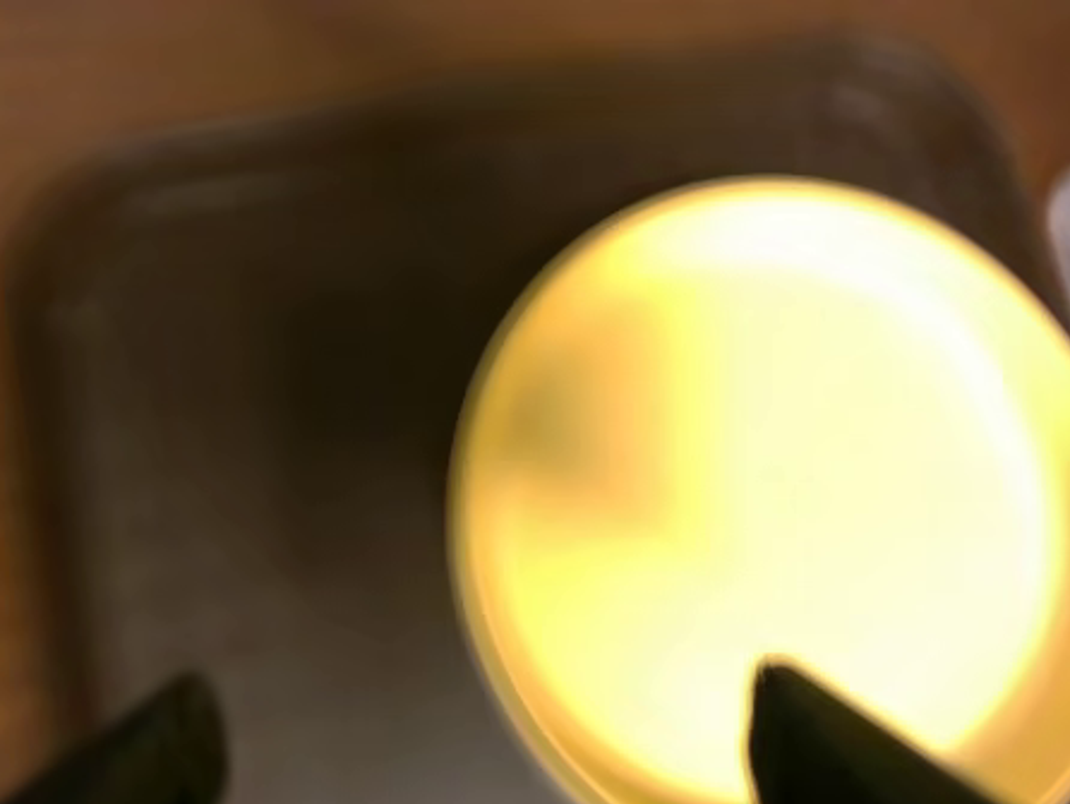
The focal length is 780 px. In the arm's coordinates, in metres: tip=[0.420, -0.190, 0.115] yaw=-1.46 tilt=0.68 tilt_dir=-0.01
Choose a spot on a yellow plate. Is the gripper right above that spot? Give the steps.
Yellow plate: pixel (792, 459)
Spot straight below the gripper: (423, 655)
Error right in the picture ~ 0.106 m
Error up in the picture ~ 0.056 m
Picture right, in the arm's axes = (cos(yaw), sin(yaw)) = (cos(-1.46), sin(-1.46)) = (0.111, -0.994)
Picture up, in the arm's axes = (-sin(yaw), cos(yaw)) = (0.994, 0.111)
Move = error right * picture right + error up * picture up = 0.106 * (0.111, -0.994) + 0.056 * (0.994, 0.111) = (0.067, -0.099) m
Target = tip + move = (0.420, -0.190) + (0.067, -0.099) = (0.487, -0.289) m
Length of the move = sqrt(0.067**2 + (-0.099)**2) = 0.120 m
Lined up (within 0.02 m)? 0.120 >= 0.02, so no
